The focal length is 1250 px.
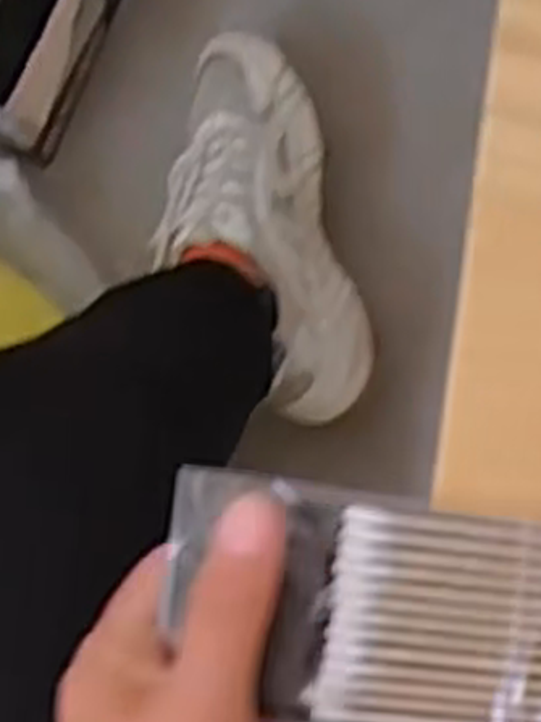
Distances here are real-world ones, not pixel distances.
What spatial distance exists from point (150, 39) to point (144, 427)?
438 millimetres

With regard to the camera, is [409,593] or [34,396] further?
[34,396]

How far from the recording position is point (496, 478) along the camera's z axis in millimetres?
328

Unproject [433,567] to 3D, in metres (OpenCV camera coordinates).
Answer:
(0.042, 0.054, 0.320)

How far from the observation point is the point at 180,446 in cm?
64.2

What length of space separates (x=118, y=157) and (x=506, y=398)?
65.3 cm

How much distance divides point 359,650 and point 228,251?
1.562ft

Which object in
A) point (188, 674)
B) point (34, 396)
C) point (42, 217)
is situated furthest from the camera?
point (42, 217)

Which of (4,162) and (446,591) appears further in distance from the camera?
(4,162)

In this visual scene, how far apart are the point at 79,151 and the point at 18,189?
3.22 inches

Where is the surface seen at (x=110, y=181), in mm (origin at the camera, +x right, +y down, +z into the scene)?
(-117, -130, 932)

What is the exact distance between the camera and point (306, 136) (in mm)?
833

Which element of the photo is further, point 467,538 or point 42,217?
point 42,217

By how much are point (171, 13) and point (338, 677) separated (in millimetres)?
733

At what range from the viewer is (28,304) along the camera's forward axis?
0.75 metres

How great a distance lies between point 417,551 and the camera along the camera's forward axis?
322 mm

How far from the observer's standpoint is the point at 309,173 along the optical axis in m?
0.83

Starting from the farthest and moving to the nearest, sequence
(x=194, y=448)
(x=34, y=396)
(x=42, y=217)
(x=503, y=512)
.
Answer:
(x=42, y=217), (x=194, y=448), (x=34, y=396), (x=503, y=512)

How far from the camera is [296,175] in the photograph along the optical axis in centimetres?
82.8

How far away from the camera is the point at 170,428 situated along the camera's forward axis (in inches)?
25.36

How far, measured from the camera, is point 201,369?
691 millimetres

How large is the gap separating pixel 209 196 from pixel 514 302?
1.580 feet

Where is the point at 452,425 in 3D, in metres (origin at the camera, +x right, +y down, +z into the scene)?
(0.048, 0.017, 0.330)
